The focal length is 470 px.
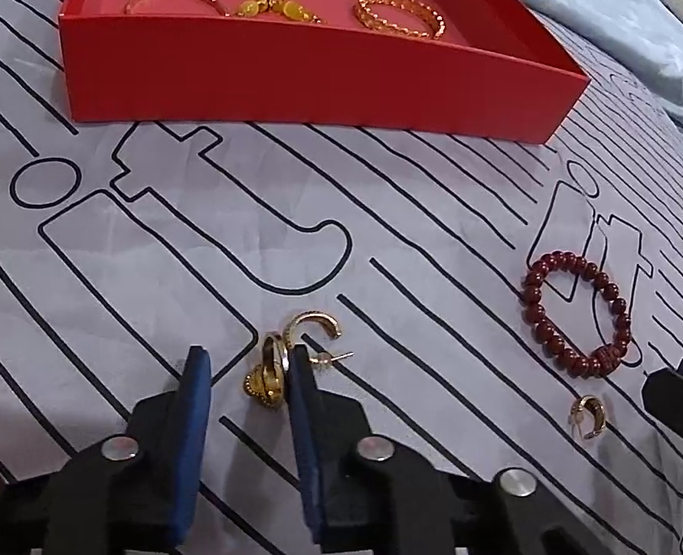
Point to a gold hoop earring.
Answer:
(313, 329)

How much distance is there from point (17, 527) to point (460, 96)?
213 millimetres

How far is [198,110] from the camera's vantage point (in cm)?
16.7

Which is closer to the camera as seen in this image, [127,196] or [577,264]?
[127,196]

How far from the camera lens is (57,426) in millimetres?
105

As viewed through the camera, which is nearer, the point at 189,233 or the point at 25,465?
the point at 25,465

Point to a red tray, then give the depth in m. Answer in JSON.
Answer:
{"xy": [308, 96], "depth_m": 0.175}

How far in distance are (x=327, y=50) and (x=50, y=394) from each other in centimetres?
14.6

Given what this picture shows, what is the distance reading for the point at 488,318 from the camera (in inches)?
6.76

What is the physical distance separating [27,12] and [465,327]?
0.846ft

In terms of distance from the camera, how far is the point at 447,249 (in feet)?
0.59

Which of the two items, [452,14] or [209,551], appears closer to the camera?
[209,551]

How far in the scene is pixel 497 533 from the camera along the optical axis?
68 mm

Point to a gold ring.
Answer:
(271, 375)

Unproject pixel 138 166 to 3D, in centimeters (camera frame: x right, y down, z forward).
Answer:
(-7.2, -4.0, 15.4)

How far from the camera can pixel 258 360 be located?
0.445 ft

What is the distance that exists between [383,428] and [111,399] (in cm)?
8.0

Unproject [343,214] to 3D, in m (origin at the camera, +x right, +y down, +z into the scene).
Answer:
(0.001, -0.023, 0.172)

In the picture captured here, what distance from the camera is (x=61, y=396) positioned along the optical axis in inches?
4.33

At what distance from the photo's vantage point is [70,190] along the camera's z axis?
5.50 inches
